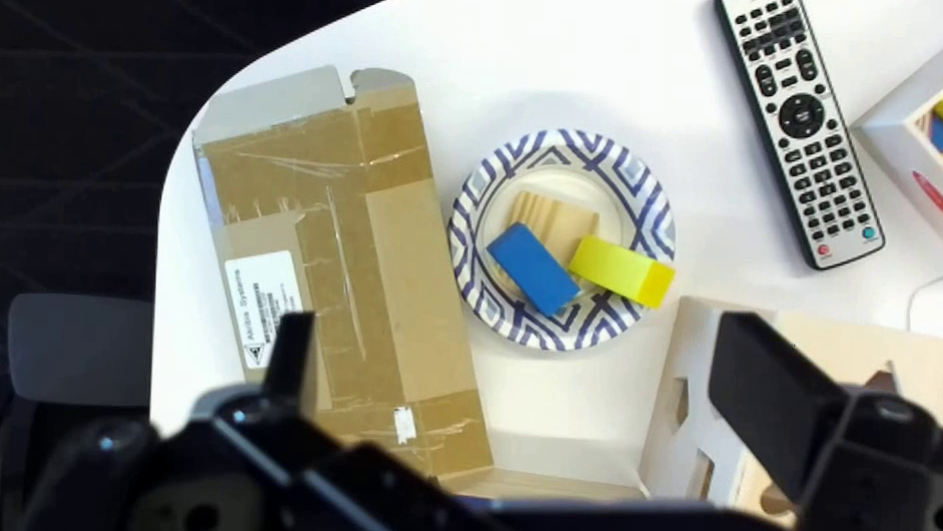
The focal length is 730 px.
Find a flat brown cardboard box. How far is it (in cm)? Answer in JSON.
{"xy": [352, 274], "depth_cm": 47.9}
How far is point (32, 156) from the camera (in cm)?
138.1
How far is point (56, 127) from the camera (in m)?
1.371
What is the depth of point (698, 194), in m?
0.525
